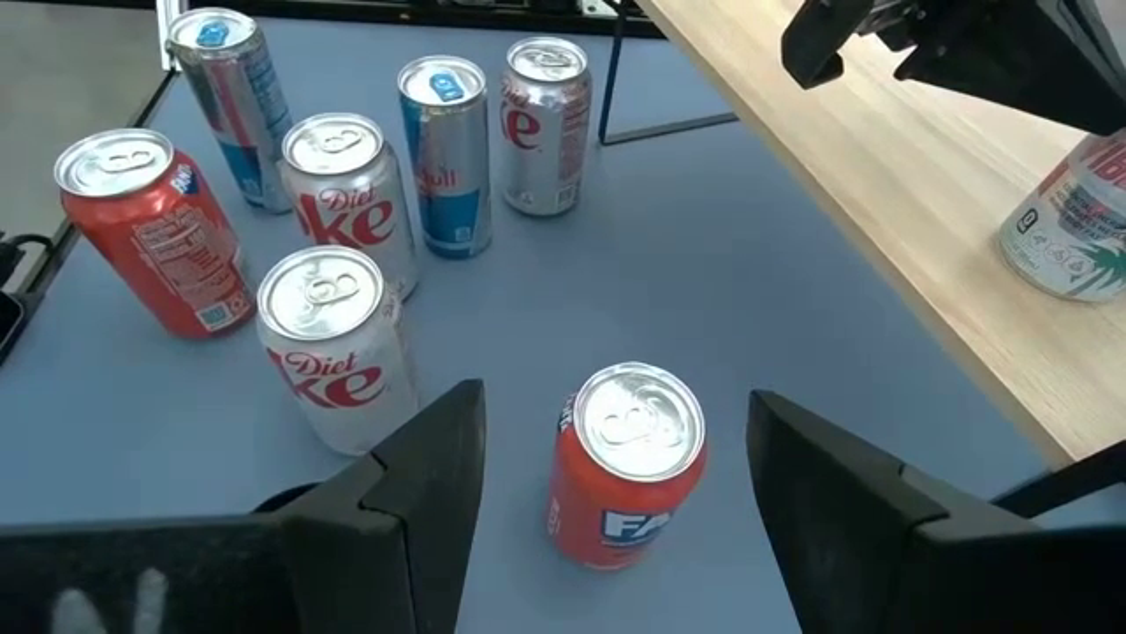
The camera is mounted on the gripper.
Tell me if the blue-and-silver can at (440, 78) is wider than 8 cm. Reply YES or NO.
NO
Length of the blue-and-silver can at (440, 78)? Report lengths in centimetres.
About 13.8 cm
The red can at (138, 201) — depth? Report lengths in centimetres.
About 29.0 cm
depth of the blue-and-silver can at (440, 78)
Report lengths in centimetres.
About 34.8 cm
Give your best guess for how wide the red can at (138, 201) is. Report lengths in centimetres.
About 6.6 cm
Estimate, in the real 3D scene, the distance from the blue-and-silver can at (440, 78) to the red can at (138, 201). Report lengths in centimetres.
About 17.7 cm
